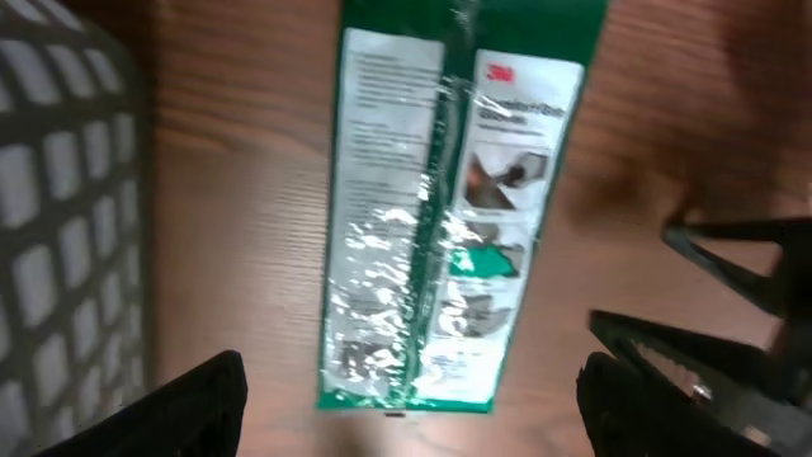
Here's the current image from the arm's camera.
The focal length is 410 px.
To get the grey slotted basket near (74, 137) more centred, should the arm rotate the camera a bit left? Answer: yes
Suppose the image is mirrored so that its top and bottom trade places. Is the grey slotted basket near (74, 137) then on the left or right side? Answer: left
